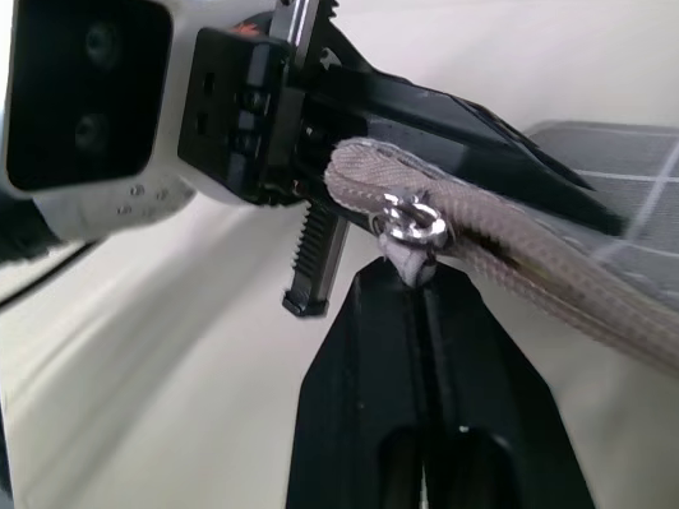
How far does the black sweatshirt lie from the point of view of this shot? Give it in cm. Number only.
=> Not found
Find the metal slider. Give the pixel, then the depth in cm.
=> 414,225, 8.0 cm
